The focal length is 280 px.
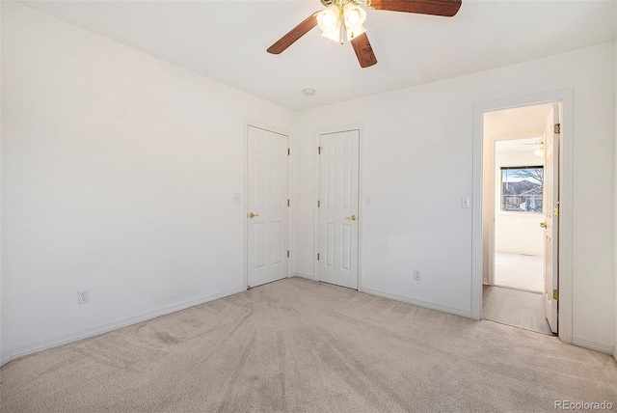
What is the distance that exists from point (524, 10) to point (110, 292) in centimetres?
382

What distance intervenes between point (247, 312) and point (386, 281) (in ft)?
5.46

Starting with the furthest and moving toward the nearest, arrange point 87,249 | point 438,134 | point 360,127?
point 360,127 > point 438,134 > point 87,249

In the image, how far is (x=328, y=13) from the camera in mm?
1595

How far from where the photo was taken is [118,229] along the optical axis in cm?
247

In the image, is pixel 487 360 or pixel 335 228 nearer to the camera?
pixel 487 360

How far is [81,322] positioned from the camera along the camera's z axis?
2.27 m

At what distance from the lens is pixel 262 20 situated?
81.5 inches

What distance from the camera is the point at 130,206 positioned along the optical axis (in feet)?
8.36

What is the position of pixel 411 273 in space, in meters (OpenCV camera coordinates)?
(1.18, 0.77, 3.24)

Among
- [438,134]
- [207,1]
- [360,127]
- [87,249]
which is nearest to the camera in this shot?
[207,1]

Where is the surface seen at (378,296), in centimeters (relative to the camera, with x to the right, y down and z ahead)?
(85, 110, 345)

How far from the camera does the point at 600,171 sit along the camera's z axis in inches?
89.7

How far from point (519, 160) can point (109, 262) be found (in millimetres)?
8034

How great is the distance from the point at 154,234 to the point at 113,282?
1.68 feet

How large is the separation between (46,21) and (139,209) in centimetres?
153

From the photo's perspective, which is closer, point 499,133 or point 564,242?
point 564,242

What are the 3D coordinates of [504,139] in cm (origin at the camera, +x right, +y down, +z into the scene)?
(278, -95, 400)

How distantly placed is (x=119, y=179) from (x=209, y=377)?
180cm

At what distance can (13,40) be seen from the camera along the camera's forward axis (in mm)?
1954

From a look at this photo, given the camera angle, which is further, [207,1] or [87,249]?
[87,249]

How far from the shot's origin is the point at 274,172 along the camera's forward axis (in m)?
3.97

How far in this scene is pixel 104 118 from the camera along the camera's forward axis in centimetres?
238
